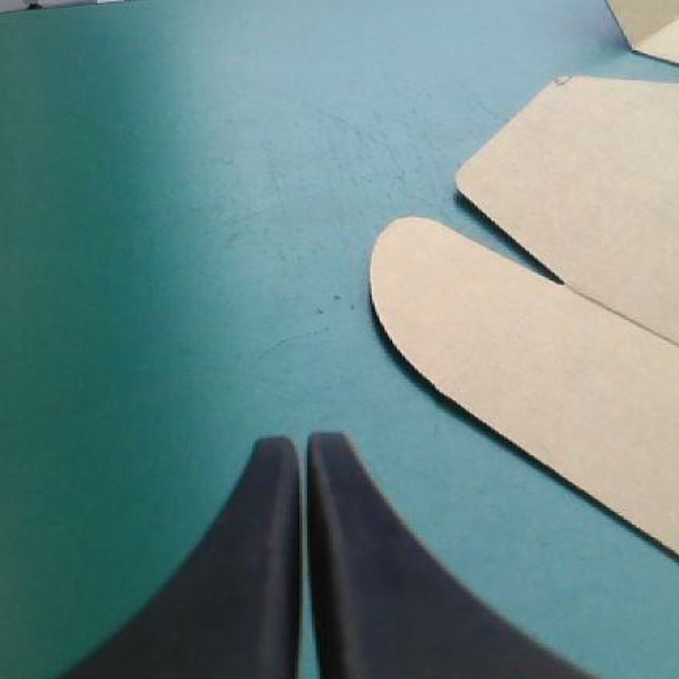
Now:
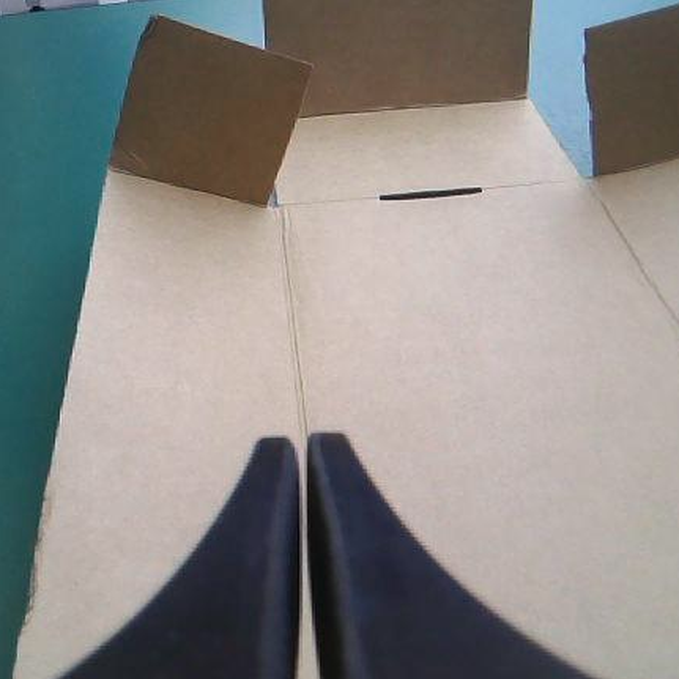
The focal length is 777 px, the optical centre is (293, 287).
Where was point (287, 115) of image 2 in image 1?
moved
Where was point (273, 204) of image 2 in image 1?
moved
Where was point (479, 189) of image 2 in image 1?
moved
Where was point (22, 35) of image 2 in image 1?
[23, 33]
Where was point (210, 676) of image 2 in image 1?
on the gripper
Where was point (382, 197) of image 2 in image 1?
moved
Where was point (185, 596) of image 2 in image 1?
on the gripper
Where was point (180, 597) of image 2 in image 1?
on the gripper
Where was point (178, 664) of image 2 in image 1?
on the gripper
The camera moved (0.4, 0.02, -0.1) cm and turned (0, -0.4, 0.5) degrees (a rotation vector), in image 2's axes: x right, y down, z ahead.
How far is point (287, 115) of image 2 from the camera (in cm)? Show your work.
Match in image 1: it moved, so can't triangulate
Depth ≈ 40.4 cm
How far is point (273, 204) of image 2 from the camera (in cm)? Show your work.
Match in image 1: it moved, so can't triangulate
Depth ≈ 42.8 cm
